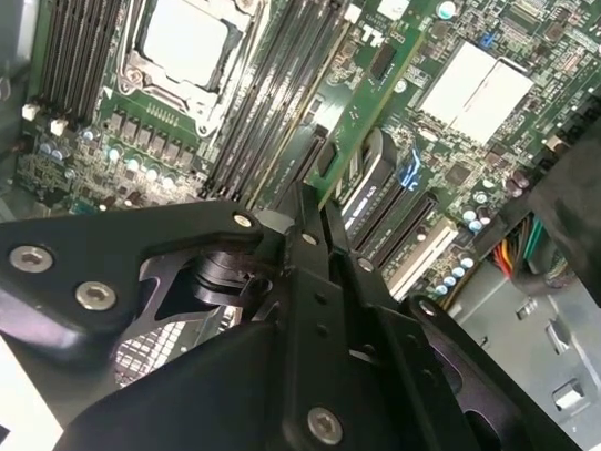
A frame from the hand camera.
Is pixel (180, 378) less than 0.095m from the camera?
Yep.
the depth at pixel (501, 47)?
Approximately 24.0cm.
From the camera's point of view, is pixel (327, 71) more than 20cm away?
Yep.
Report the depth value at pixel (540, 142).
Approximately 26.2cm.
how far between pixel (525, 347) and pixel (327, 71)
Approximately 18.6cm.
